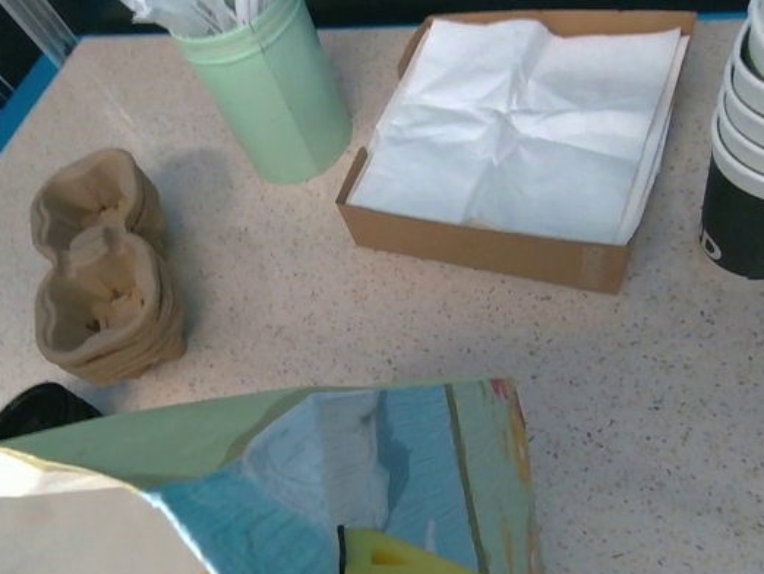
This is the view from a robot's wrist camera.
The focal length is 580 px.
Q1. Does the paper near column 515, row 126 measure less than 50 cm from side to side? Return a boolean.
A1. true

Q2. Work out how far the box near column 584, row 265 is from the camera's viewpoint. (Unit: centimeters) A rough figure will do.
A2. 38 cm

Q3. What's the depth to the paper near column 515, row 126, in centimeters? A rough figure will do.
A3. 43 cm

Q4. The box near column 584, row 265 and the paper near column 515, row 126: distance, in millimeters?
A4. 127 mm

